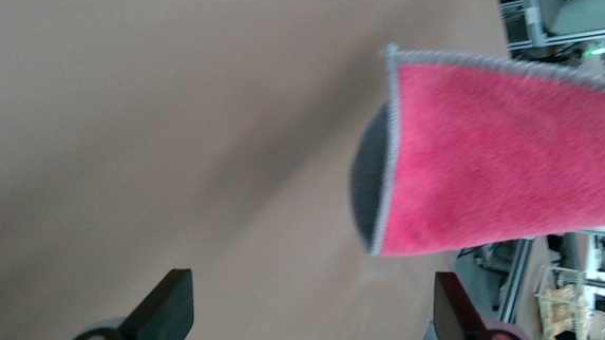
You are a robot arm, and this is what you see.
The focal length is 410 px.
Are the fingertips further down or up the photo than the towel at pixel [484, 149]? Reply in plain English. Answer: In the photo, the fingertips appear further down.
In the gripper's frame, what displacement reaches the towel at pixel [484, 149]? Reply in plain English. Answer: In the gripper frame, the offset from the fingertips to the towel at pixel [484, 149] is 0.102 meters right, 0.038 meters up and 0.103 meters forward.
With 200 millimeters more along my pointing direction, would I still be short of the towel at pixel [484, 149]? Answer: no
